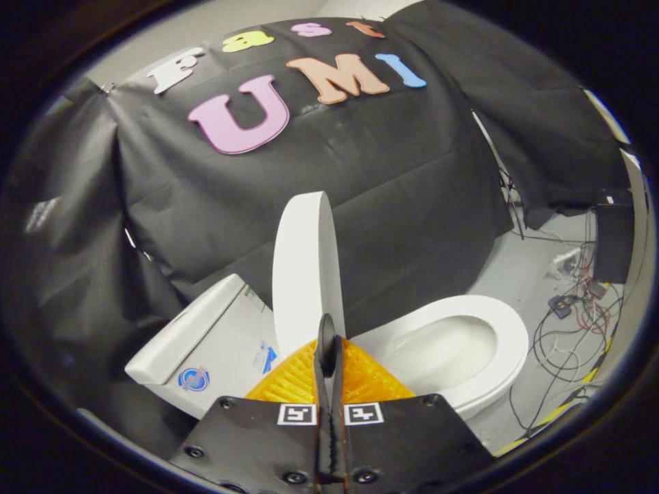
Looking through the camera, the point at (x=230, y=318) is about 34.3 cm away.
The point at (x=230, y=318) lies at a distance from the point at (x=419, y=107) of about 104.9 cm.
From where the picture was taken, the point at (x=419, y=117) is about 72.0 cm away.
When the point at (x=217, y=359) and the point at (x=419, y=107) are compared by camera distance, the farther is the point at (x=419, y=107).
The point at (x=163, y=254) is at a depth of 55.8 cm.
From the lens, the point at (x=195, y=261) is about 59.6 cm away.
